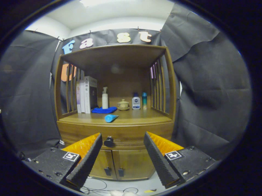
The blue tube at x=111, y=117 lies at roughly 0.33 metres from the camera.
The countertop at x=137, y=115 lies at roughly 0.46 metres from the camera.
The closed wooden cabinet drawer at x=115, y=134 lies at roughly 0.32 metres from the camera.
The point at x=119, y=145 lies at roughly 0.32 metres from the camera.
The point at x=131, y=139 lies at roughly 0.32 metres from the camera.
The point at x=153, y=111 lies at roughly 0.56 metres from the camera.
